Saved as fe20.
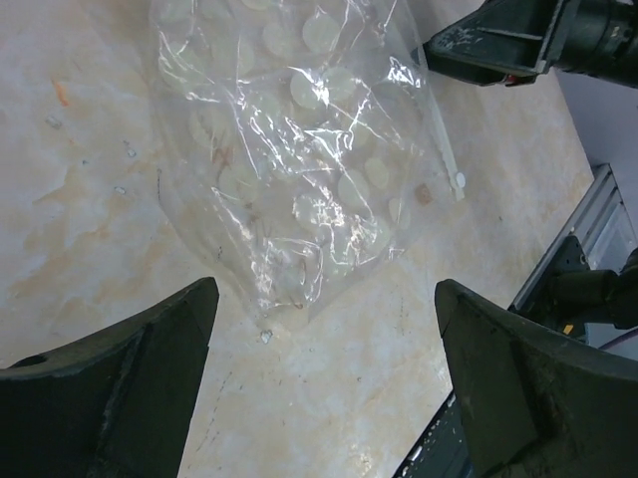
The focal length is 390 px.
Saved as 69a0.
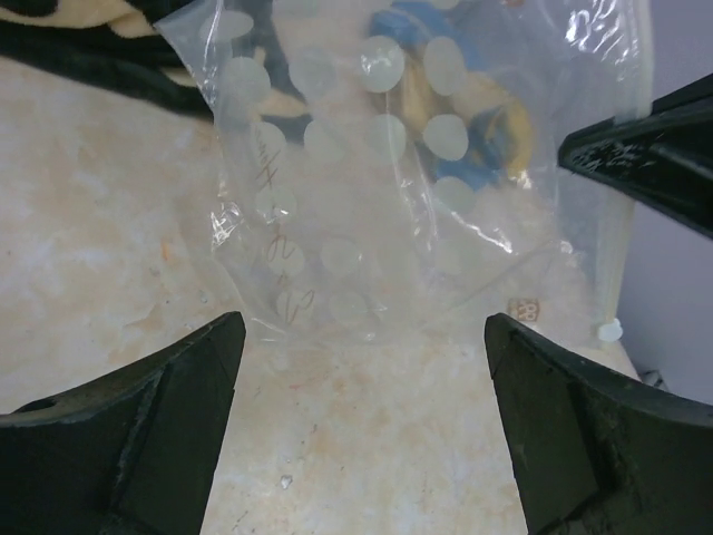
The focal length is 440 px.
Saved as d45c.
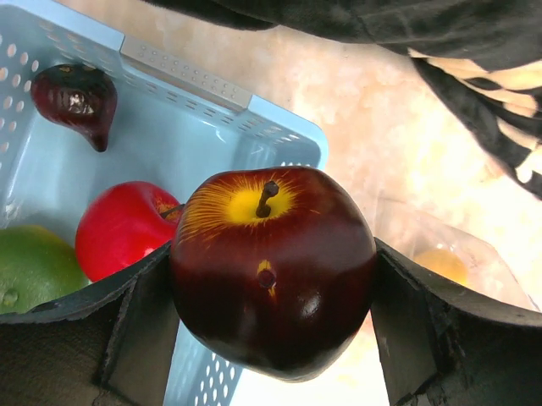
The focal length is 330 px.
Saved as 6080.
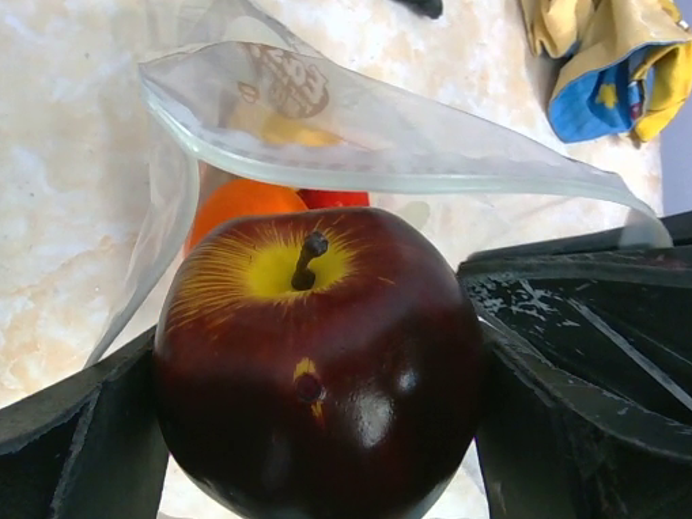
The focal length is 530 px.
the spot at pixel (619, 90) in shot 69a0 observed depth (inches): 7.3
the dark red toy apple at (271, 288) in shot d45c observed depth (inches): 3.5
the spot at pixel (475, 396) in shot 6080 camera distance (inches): 4.4
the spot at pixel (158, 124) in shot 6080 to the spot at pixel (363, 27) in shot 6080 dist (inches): 7.1
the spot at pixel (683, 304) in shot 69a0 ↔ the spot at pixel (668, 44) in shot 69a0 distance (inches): 14.9
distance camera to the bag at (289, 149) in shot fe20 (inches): 11.6
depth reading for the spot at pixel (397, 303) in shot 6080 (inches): 4.1
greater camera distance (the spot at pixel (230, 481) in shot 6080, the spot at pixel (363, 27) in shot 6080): spot at pixel (363, 27) in shot 6080
